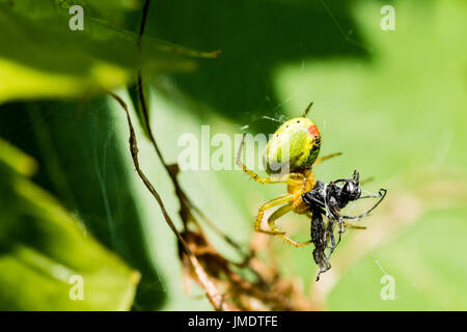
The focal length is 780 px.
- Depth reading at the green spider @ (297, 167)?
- 5.8 centimeters
